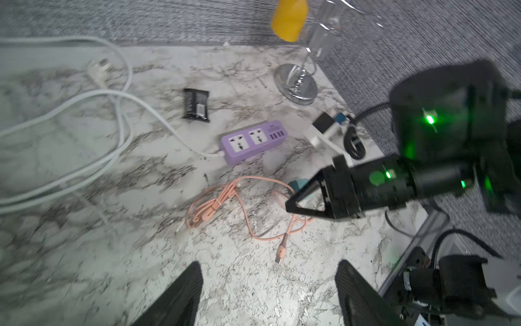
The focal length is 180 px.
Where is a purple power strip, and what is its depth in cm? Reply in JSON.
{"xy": [248, 141], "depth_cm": 37.9}
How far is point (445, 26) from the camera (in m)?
0.47
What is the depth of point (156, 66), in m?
0.41
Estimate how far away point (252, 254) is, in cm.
31.7
